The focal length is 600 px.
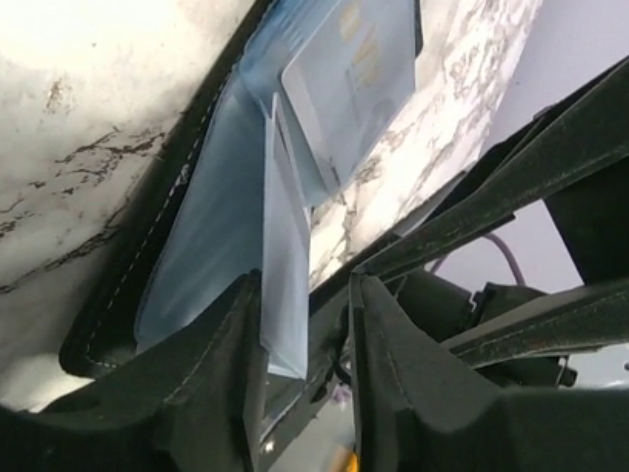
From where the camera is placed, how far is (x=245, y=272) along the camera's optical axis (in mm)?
155

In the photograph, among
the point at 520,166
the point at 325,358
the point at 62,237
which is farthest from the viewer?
the point at 325,358

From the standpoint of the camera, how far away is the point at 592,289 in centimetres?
15.9

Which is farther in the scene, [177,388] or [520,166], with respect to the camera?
[520,166]

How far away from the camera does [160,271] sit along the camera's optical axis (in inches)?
5.62

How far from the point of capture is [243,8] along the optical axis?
13.8 cm

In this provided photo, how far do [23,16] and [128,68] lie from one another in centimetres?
2.6

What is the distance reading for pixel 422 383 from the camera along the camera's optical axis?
0.082 meters

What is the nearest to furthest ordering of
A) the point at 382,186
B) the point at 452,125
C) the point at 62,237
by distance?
1. the point at 62,237
2. the point at 382,186
3. the point at 452,125

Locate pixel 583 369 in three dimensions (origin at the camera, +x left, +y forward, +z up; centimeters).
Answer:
(-18.2, 40.3, -9.0)

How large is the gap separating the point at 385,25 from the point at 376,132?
5.0 centimetres

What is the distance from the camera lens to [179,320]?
0.147 meters

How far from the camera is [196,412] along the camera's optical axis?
0.267 feet

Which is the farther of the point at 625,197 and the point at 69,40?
the point at 625,197

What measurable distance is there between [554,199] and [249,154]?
109 millimetres

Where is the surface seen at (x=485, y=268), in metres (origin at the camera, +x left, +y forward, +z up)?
(-0.217, 0.761, -0.041)

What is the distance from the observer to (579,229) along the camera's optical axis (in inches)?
7.61

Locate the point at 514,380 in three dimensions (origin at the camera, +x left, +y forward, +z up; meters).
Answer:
(-0.138, 0.414, -0.099)

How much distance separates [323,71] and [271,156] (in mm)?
32

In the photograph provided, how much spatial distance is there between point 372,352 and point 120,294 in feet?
0.214

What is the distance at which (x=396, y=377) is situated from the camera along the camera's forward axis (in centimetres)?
8.5

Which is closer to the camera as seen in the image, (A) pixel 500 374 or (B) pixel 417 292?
(A) pixel 500 374

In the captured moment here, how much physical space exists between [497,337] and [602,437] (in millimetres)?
132
